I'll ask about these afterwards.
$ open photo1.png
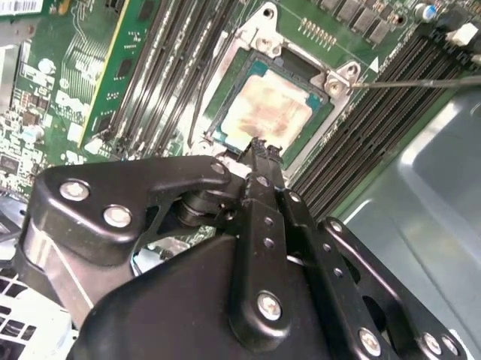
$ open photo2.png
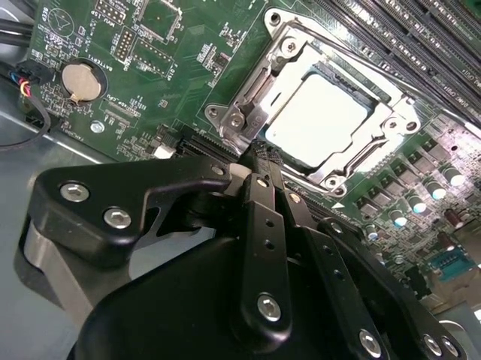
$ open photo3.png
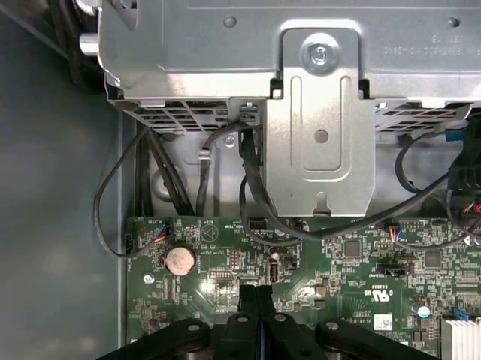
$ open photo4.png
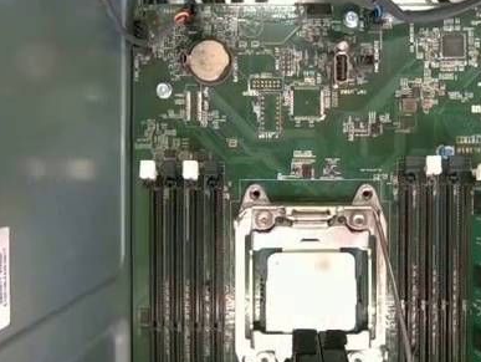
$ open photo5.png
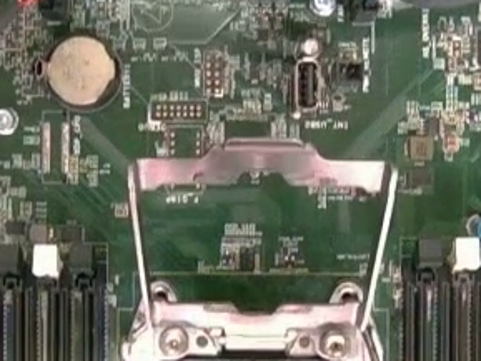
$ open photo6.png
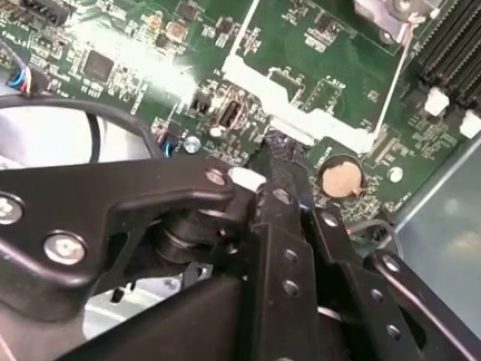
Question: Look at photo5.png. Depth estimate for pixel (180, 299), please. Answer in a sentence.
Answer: From where the picture was taken, pixel (180, 299) is about 19.5 cm away.

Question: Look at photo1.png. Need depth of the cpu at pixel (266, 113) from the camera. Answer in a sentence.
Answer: The z-distance from the camera to the cpu at pixel (266, 113) is 17.1 cm.

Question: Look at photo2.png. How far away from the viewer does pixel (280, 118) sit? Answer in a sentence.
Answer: Pixel (280, 118) sits 15.7 cm from the camera.

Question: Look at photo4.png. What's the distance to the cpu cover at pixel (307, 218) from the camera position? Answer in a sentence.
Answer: Measured from the camera, the cpu cover at pixel (307, 218) is 24.1 cm away.

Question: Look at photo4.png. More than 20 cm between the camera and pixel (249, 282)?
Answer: yep

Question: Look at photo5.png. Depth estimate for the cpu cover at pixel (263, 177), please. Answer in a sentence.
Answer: Along the camera's viewing axis, the cpu cover at pixel (263, 177) is 19.6 cm out.

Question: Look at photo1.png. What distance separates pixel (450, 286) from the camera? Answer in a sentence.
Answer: Pixel (450, 286) is at a depth of 13.4 cm.

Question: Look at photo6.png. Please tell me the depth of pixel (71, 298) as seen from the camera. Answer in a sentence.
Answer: Seen from the camera, pixel (71, 298) lies at a depth of 6.6 cm.

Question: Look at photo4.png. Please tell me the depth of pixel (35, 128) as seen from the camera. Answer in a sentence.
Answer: The picture puts pixel (35, 128) at a depth of 17.1 cm.

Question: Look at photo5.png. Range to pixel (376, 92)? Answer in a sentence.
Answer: Along the camera's viewing axis, pixel (376, 92) is 19.7 cm out.

